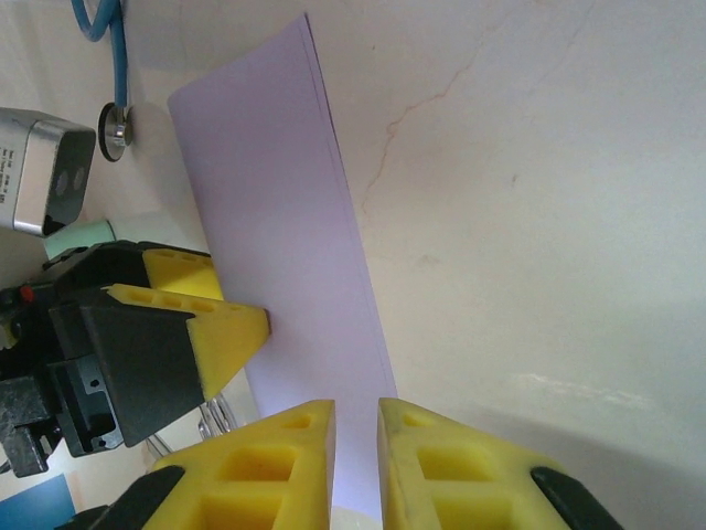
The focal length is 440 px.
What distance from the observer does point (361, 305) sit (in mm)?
158

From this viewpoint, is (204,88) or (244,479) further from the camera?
(204,88)

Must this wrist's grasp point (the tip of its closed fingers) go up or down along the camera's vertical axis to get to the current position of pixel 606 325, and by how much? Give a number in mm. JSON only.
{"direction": "up", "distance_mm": 21}

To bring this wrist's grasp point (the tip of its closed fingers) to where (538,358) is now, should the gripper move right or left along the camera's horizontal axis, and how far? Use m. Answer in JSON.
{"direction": "right", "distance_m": 0.045}

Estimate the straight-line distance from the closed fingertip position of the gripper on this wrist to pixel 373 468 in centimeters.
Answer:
9.9

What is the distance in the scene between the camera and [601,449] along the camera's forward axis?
9.8cm

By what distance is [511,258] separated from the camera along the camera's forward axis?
0.345 feet

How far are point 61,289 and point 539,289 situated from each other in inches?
6.96

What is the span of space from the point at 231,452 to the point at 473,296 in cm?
7.4

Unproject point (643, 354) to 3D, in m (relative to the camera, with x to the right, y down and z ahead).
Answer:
(0.059, 0.018, 0.086)

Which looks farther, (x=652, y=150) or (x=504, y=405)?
(x=504, y=405)

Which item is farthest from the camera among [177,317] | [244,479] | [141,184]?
[141,184]

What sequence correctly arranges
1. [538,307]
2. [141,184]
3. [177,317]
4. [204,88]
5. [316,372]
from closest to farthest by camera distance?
1. [538,307]
2. [177,317]
3. [316,372]
4. [204,88]
5. [141,184]

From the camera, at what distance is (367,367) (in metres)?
0.16

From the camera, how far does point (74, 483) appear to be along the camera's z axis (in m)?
0.69

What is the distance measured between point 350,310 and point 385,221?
4.3 cm

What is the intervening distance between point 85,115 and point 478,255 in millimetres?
542

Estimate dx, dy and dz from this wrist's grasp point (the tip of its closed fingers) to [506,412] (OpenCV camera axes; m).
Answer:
(0.041, 0.006, 0.023)

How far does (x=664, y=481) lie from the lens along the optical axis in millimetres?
89

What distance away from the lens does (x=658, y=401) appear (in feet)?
0.28

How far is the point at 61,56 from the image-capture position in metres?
0.53

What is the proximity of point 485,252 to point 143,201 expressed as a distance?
347 mm

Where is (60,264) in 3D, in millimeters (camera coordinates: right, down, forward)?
(-138, 0, 204)

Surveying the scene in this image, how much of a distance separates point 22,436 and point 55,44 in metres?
0.58

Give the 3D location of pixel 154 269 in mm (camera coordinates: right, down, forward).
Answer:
(-101, 2, 223)

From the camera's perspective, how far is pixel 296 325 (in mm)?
200
